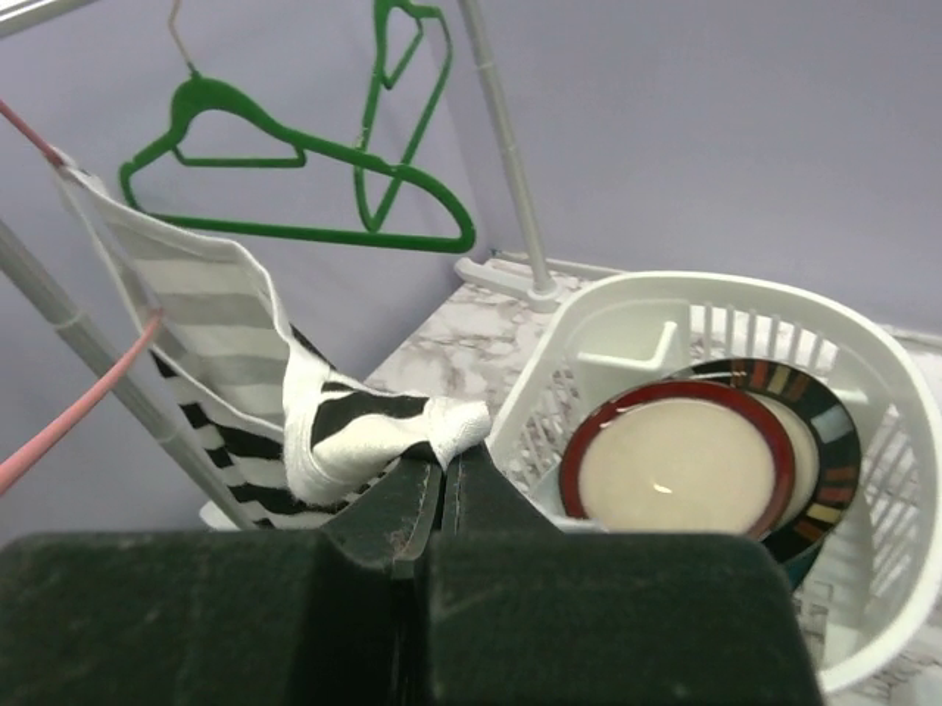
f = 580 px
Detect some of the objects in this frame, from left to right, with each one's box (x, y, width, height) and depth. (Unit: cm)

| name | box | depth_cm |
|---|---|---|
| metal clothes rack | [0, 0, 561, 530] | 38.0 |
| green clothes hanger | [119, 0, 356, 253] | 42.2 |
| white plastic basket | [489, 272, 453, 422] | 44.4 |
| plate with striped rim | [668, 357, 195, 206] | 47.1 |

